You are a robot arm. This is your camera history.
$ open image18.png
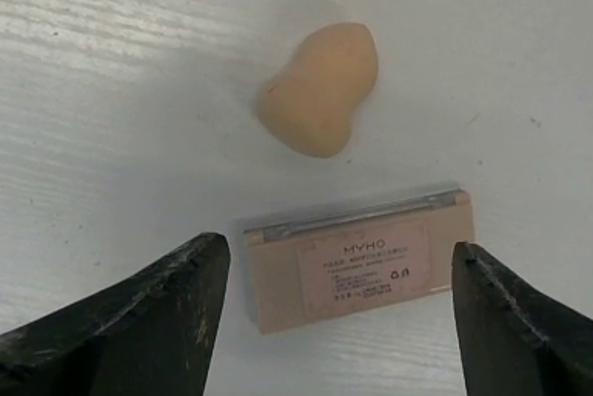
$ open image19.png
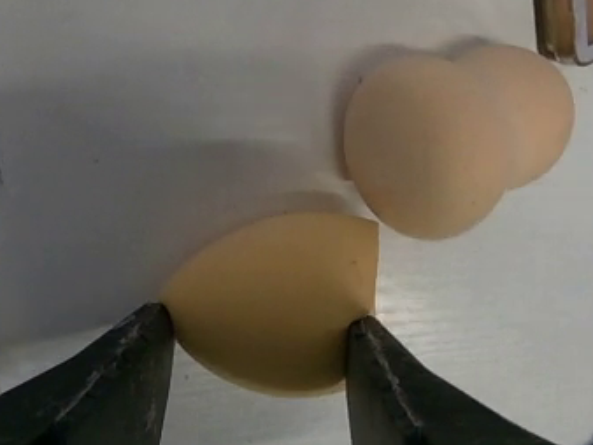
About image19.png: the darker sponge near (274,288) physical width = 45 millimetres
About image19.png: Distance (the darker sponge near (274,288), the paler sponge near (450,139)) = 46 millimetres
